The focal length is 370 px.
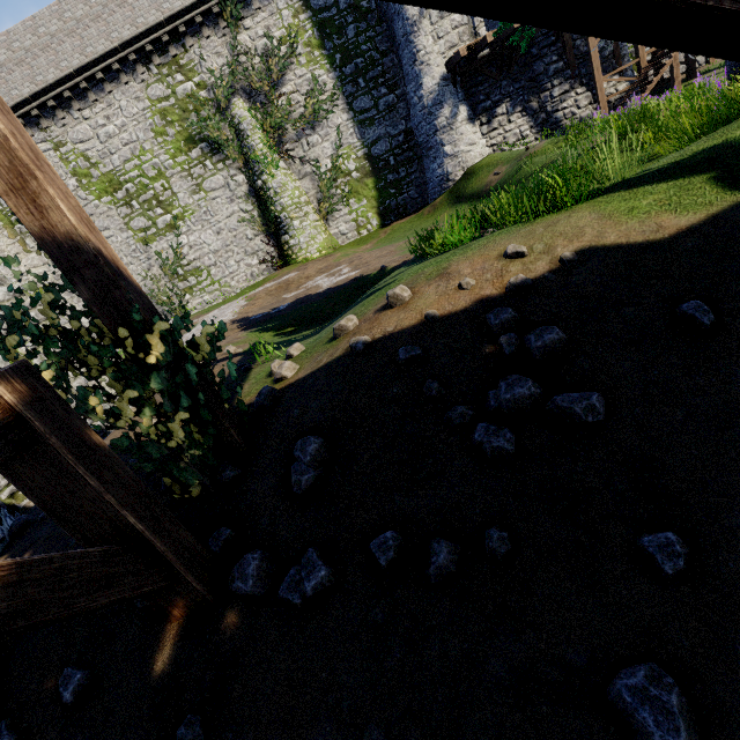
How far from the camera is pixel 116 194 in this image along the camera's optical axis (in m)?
21.7

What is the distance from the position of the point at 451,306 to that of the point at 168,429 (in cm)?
287

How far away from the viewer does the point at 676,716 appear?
4.47 feet

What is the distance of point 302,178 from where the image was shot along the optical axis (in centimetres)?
2256

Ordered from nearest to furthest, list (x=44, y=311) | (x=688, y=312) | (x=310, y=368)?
1. (x=688, y=312)
2. (x=44, y=311)
3. (x=310, y=368)

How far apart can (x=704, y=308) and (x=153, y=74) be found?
88.9ft

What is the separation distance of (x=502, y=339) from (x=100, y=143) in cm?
2694

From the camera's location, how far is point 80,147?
813 inches

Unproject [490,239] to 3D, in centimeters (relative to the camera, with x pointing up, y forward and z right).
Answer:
(156, 444, 145)

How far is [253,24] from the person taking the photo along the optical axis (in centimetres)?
1966

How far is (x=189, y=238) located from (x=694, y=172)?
24.9 metres

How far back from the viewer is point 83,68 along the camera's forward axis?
19094 mm

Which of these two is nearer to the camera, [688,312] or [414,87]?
[688,312]

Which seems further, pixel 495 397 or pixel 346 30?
pixel 346 30

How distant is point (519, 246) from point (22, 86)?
2805 cm

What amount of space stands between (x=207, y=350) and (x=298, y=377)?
118 centimetres

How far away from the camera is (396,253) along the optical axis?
599 inches

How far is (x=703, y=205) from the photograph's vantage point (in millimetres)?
3357

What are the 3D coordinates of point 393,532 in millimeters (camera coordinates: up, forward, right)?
(-1067, 2430, 156)

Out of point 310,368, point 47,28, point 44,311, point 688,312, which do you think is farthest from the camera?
point 47,28

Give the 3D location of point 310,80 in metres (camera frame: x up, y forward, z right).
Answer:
(16.32, 20.84, -3.35)

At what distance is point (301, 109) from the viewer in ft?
69.8

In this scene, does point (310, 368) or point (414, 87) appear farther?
point (414, 87)
